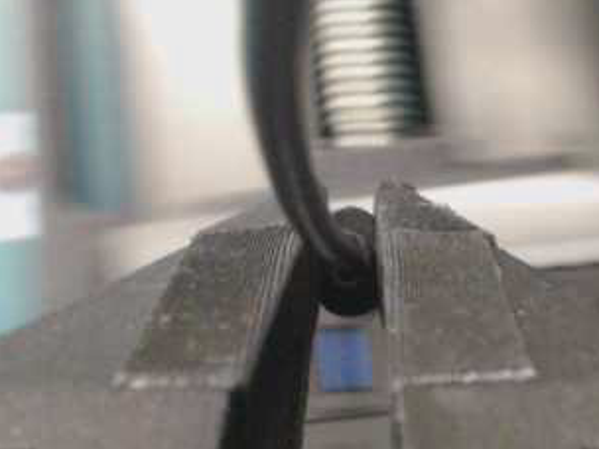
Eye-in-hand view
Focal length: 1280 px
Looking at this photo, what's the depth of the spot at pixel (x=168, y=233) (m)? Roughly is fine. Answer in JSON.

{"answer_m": 0.24}

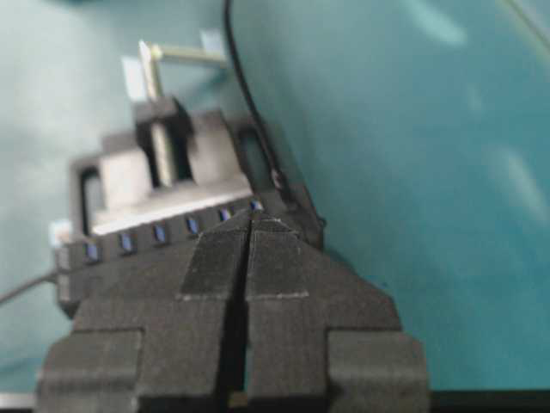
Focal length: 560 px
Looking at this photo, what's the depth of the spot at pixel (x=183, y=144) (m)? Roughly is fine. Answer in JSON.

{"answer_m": 0.43}

